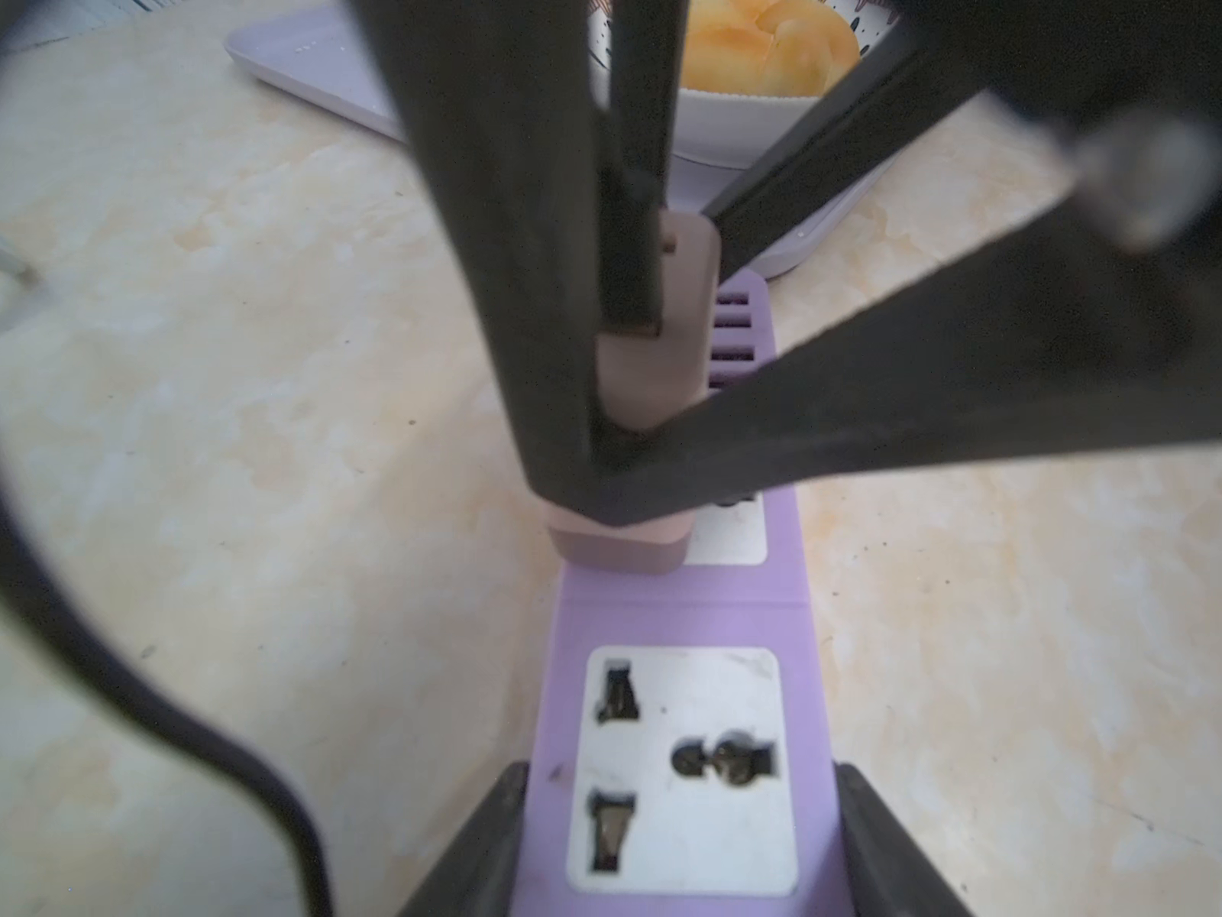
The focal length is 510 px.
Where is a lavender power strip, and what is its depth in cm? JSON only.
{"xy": [716, 603], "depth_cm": 9.0}
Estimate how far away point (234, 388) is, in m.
0.15
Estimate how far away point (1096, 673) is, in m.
0.12
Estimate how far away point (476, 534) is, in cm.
13.1
